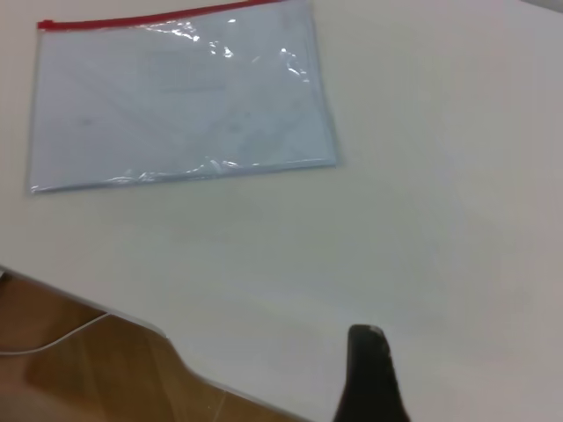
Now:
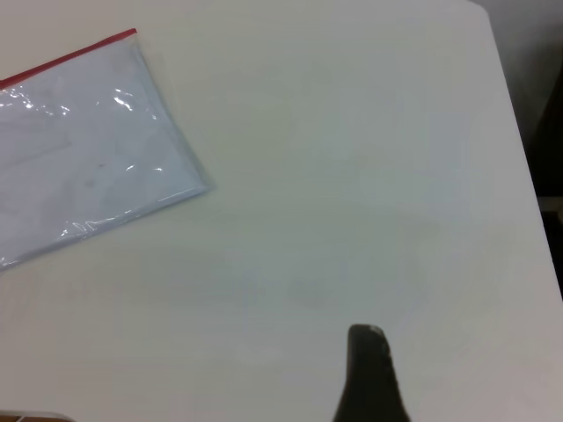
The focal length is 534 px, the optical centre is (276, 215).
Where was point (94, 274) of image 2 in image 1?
[217, 212]
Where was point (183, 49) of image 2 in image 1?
[353, 23]
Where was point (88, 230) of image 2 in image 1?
[222, 171]
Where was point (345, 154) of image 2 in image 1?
[485, 169]
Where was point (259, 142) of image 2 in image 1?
[401, 133]
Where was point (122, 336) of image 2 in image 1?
[227, 275]
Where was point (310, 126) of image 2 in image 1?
[457, 131]
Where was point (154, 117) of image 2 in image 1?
[307, 81]
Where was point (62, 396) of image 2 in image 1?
[163, 309]
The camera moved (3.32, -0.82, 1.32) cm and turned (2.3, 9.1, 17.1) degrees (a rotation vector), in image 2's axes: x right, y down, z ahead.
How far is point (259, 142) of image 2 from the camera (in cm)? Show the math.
In image 1: (401, 133)
Lens distortion: small
Without the rotation = (401, 133) rotated by (-2.3, -9.1, -17.1) degrees = (289, 136)
Shift in x = 289 − 259 = 30 px
Pixels from centre = 289 − 276 = 13 px
Depth = (focal length × move right − pixels from centre × move ahead) ÷ shift = (534 × 3.32 − 13 × 1.32) ÷ 30 = (1772.88 − 17.16) ÷ 30 = 1755.72 ÷ 30 = 58.5 cm
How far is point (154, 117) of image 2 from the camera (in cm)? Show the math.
In image 1: (307, 81)
Lens distortion: small
Without the rotation = (307, 81) rotated by (-2.3, -9.1, -17.1) degrees = (186, 112)
Shift in x = 186 − 154 = 32 px
Pixels from centre = 186 − 276 = -90 px
Depth = (focal length × move right − pixels from centre × move ahead) ÷ shift = (534 × 3.32 − (-90) × 1.32) ÷ 32 = (1772.88 − (-118.8)) ÷ 32 = 1891.68 ÷ 32 = 59.1 cm
